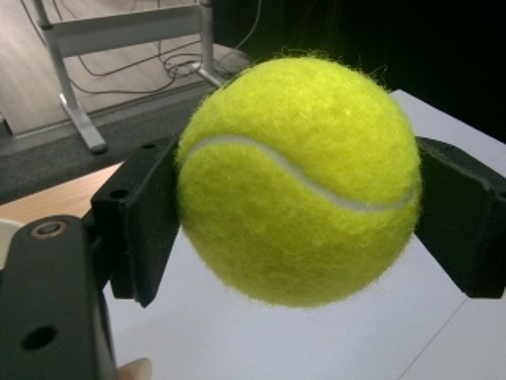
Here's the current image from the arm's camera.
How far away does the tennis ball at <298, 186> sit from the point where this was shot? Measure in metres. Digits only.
0.080

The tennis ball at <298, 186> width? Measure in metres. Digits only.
0.066

